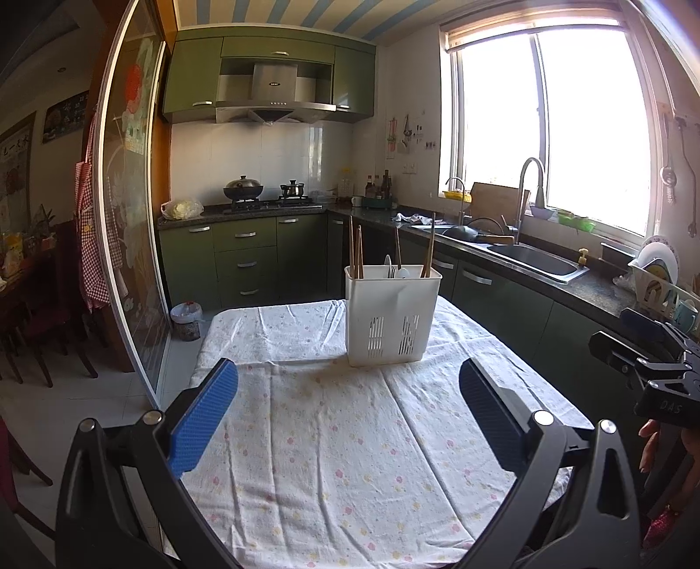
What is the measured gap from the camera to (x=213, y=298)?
1853mm

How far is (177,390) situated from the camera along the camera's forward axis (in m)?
1.185

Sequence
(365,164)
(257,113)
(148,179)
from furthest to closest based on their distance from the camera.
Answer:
(365,164), (257,113), (148,179)

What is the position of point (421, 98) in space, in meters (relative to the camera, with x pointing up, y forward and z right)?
(1.396, 1.591, 0.544)

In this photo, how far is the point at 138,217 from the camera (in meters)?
1.161

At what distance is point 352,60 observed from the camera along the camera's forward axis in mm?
1725

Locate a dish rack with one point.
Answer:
(656, 285)

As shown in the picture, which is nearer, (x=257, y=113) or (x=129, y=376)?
(x=129, y=376)

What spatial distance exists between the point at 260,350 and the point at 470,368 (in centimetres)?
43.1

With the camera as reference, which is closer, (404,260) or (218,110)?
(404,260)

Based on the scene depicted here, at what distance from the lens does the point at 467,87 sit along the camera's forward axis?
4.392 feet

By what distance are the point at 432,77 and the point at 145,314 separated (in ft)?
7.908

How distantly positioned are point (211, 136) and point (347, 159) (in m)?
1.343

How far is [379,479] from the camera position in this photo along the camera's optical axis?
0.243 m

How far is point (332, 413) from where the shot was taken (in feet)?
1.113

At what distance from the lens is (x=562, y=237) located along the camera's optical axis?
968 millimetres

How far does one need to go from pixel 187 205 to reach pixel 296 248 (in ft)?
2.930

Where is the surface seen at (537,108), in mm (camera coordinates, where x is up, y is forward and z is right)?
(981, 950, 1044)
